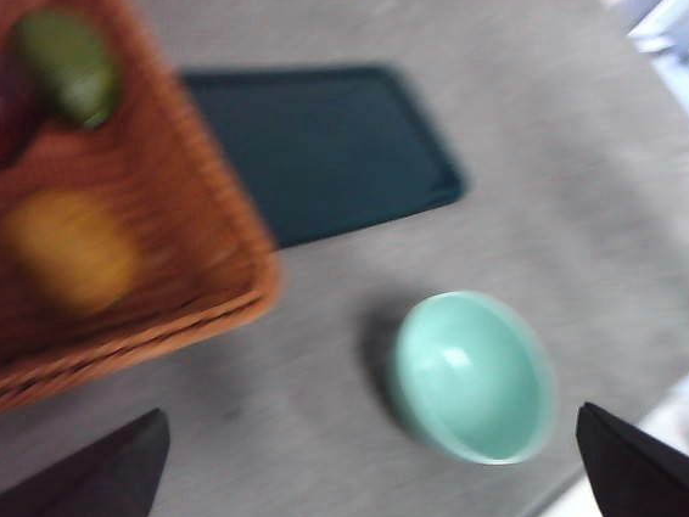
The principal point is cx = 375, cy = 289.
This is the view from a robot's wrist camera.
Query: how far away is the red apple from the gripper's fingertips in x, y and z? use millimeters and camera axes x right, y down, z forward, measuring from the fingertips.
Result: -198, -123, 175
